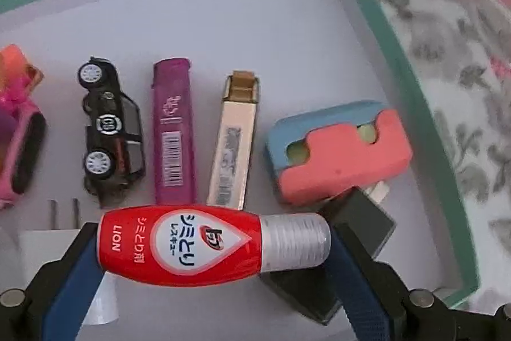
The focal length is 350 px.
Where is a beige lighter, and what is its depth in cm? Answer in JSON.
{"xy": [242, 88], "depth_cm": 16.5}
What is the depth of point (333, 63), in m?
0.193
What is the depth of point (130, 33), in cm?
20.3
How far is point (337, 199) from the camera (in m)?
0.139
